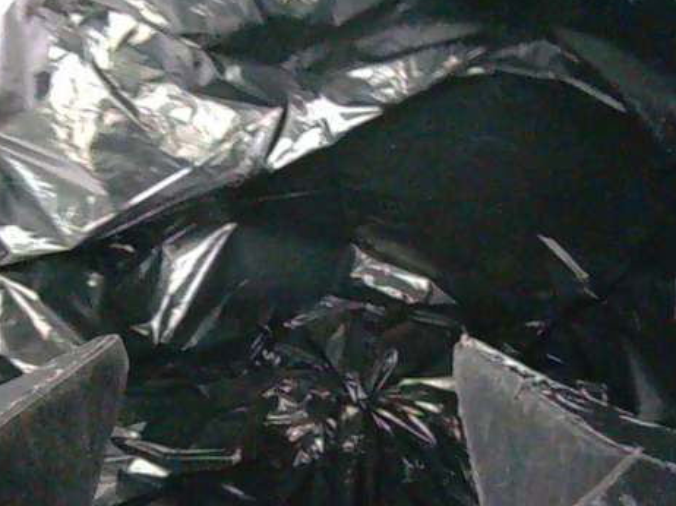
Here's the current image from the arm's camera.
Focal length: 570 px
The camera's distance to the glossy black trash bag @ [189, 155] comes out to 16.9 centimetres.
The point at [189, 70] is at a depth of 16.3 centimetres.
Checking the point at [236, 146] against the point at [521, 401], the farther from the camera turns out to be the point at [236, 146].
